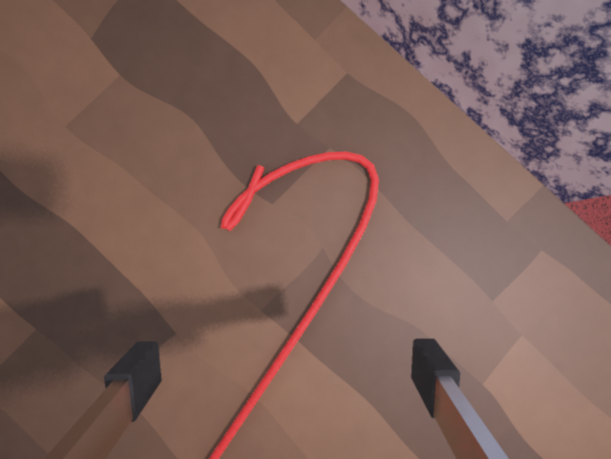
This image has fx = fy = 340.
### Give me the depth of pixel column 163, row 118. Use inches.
8.2 inches.

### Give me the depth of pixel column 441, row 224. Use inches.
8.3 inches.

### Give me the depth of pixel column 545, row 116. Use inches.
22.6 inches.

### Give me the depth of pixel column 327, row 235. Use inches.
8.2 inches.

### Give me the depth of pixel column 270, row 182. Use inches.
8.2 inches.

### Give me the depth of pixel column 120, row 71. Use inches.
8.3 inches.

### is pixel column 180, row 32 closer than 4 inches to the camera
No

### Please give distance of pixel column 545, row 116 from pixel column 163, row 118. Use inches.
I get 24.6 inches.

